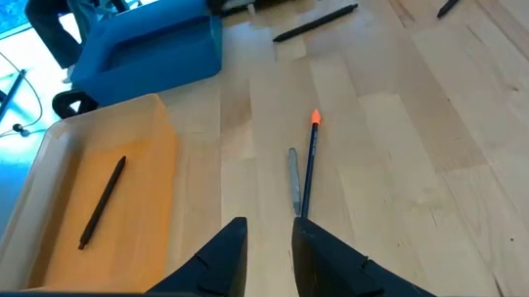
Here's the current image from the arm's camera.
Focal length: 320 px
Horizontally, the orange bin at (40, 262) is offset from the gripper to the left.
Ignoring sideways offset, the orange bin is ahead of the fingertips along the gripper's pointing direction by 25 cm.
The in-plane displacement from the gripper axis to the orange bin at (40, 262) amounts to 27 cm left and 18 cm down.
